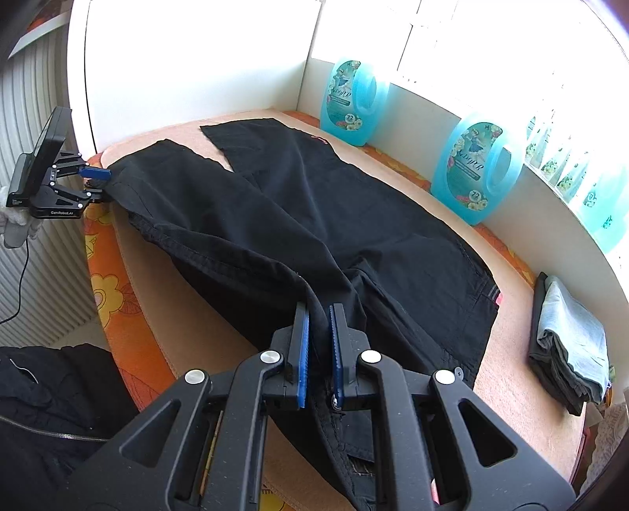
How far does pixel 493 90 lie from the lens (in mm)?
744

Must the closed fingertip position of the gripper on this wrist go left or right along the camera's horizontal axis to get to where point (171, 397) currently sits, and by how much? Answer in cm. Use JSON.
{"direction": "left", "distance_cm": 4.3}

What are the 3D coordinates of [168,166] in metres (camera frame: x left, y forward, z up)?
(0.235, 0.323, 0.132)

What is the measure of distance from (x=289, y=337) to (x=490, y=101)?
53.29 inches

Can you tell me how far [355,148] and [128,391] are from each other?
594mm

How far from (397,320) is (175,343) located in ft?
0.68

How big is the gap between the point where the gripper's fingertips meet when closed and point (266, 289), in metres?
0.04

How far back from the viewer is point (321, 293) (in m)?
0.19

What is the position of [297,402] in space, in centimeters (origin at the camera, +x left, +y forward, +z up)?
(0.5, 6.2, -4.6)

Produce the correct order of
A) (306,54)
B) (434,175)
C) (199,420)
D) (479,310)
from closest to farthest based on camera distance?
(199,420) < (479,310) < (434,175) < (306,54)

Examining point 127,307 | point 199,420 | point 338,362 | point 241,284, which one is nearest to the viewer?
point 199,420

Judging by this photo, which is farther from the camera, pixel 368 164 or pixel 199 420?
pixel 368 164

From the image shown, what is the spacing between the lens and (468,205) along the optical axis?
0.42 m

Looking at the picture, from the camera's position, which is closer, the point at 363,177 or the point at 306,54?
the point at 363,177

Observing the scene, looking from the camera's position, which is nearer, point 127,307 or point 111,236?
point 127,307

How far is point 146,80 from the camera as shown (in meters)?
0.33

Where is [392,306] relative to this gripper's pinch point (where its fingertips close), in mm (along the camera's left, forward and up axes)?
(-75, 98, -19)

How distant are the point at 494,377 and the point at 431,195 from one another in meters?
0.39

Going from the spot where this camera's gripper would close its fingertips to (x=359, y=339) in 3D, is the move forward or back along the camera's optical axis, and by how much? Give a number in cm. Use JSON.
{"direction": "back", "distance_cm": 4.2}

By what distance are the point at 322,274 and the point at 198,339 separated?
4.85 inches

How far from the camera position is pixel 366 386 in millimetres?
66

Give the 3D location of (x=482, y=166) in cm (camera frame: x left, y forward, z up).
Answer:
(-32.0, 36.2, 15.9)

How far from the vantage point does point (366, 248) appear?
0.28m

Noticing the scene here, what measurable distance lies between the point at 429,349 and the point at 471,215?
1.143 feet

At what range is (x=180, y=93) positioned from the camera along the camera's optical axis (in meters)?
0.41

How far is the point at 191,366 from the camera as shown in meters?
0.17

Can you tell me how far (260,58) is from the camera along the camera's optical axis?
487 millimetres
